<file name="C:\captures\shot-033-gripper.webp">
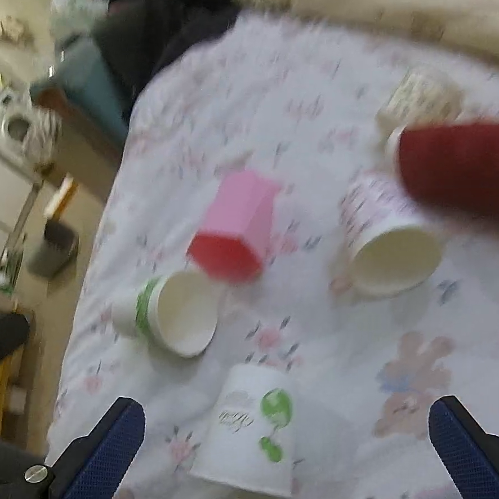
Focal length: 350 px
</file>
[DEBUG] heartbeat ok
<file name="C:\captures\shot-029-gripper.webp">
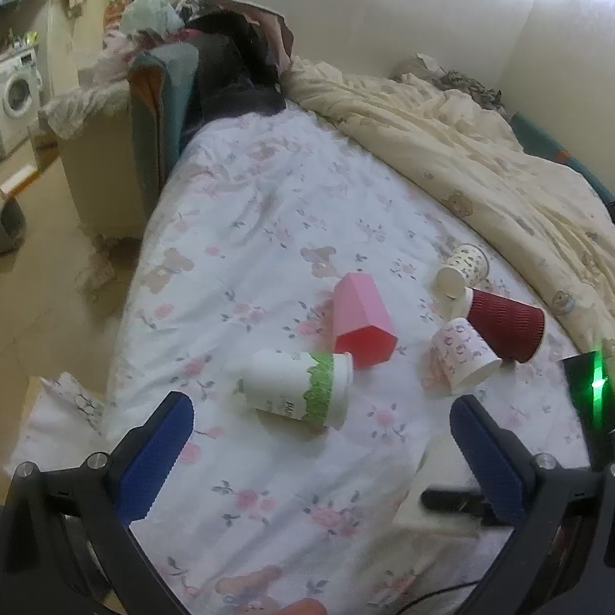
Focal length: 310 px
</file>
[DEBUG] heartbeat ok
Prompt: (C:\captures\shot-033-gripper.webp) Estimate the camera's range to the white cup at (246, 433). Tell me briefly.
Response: The depth is 19.6 centimetres.

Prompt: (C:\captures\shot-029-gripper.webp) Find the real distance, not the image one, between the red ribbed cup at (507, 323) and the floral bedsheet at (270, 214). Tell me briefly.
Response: About 36.4 centimetres.

